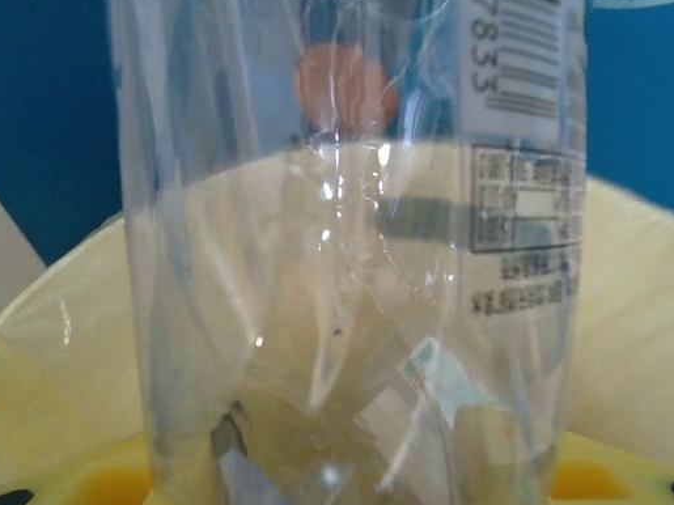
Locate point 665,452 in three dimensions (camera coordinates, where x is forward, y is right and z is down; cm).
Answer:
(19.9, 12.8, 7.8)

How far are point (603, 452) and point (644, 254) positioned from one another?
0.467 feet

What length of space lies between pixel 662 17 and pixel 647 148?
0.208ft

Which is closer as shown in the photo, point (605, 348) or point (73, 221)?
point (605, 348)

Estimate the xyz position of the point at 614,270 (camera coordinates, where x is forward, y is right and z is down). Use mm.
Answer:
(200, 109, 7)

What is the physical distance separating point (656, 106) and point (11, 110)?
0.904 feet

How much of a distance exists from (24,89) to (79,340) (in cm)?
11.0

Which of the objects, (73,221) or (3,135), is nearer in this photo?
(3,135)

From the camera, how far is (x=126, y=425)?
0.21m

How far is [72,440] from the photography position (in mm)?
186

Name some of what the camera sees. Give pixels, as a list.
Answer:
- clear bottle [342, 257]

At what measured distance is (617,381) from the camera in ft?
0.70

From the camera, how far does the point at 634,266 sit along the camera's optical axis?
193mm

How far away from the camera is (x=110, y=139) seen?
0.26 m

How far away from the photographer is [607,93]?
229 millimetres

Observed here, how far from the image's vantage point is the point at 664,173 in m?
0.25

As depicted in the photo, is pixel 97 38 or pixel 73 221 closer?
pixel 97 38

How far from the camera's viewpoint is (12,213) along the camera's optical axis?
0.727 feet
